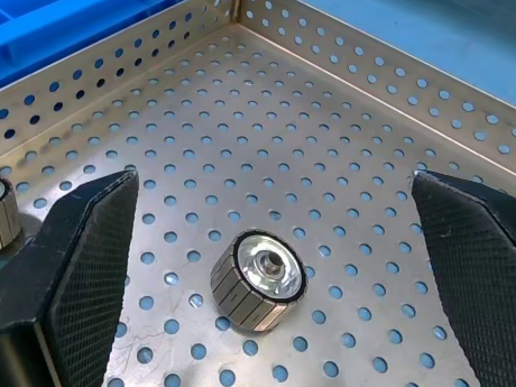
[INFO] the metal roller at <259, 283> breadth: 3.9 centimetres.
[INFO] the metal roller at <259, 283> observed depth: 17.3 centimetres.
